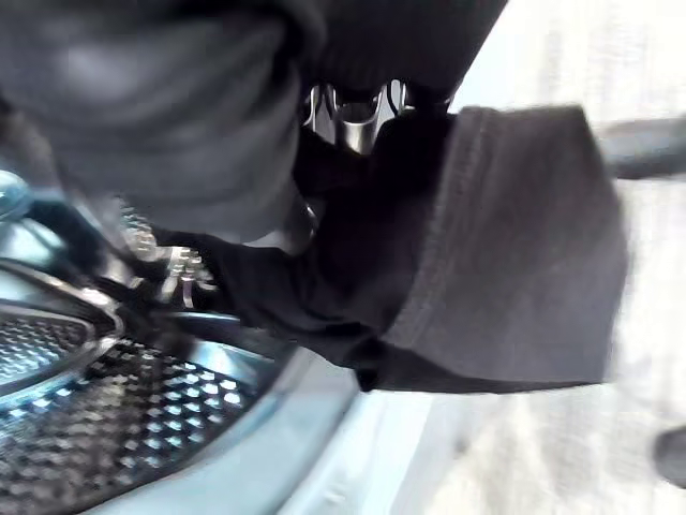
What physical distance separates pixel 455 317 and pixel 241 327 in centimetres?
8.2

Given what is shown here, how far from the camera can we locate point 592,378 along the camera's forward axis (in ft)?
0.387

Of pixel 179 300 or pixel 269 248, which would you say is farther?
pixel 179 300

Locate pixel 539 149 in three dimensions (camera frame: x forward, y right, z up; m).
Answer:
(0.084, 0.053, 0.031)

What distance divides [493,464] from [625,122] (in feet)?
1.509

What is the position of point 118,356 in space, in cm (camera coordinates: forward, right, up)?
(13.4, -8.2, -3.3)

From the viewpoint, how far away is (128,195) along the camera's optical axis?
0.066 metres

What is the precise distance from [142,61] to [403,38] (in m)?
0.049

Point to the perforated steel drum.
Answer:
(75, 430)

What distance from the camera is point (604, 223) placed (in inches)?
3.67

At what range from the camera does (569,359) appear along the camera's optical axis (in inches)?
4.36

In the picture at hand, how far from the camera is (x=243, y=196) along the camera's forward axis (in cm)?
7.1

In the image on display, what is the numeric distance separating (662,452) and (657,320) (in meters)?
0.140

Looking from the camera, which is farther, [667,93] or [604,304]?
[667,93]

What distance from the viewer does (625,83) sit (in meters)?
0.426

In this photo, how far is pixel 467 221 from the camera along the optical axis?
9.5cm

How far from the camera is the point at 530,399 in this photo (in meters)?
0.427

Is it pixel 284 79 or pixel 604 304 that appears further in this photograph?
pixel 604 304
